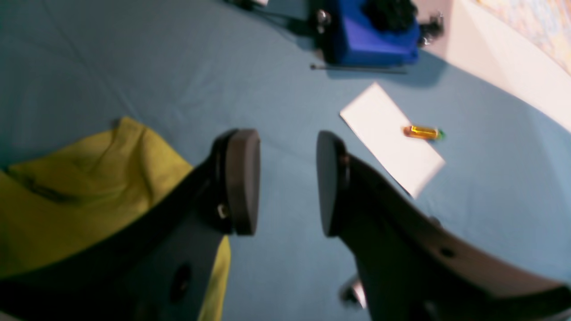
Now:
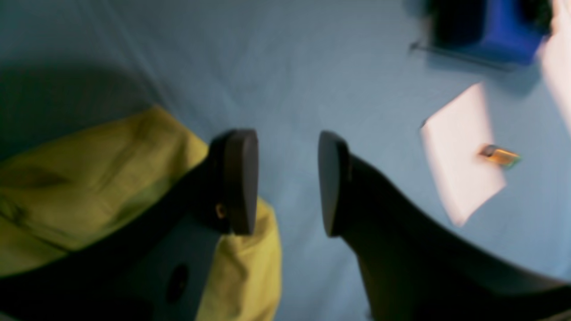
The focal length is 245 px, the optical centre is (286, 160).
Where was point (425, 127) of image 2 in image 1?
[342, 117]
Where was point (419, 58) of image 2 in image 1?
[320, 74]
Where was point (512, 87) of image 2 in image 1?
[414, 82]
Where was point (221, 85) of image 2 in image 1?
[174, 106]
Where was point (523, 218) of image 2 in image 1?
[486, 192]
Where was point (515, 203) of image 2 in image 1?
[468, 177]
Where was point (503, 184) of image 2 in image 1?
[444, 160]
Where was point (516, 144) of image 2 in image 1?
[441, 125]
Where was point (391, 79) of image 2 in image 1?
[300, 89]
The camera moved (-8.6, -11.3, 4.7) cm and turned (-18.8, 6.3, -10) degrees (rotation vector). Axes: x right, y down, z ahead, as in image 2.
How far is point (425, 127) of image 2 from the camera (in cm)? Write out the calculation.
Match in image 1: (342, 117)
Lens distortion: small
Without the rotation = (342, 117) rotated by (18.8, -6.3, 10) degrees = (333, 38)
Shift in x = 333 − 425 = -92 px
Pixels from centre = 333 − 286 = 47 px
Depth = (focal length × move right − pixels from centre × move ahead) ÷ shift = (245 × (-8.6) − 47 × 4.7) ÷ (-92) = (-2107 − 220.9) ÷ (-92) = -2327.9 ÷ (-92) = 25.3 cm
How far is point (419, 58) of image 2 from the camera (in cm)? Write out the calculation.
Match in image 1: (320, 74)
Lens distortion: small
Without the rotation = (320, 74) rotated by (18.8, -6.3, 10) degrees = (321, -23)
Shift in x = 321 − 419 = -98 px
Pixels from centre = 321 − 286 = 35 px
Depth = (focal length × move right − pixels from centre × move ahead) ÷ shift = (245 × (-8.6) − 35 × 4.7) ÷ (-98) = (-2107 − 164.5) ÷ (-98) = -2271.5 ÷ (-98) = 23.2 cm
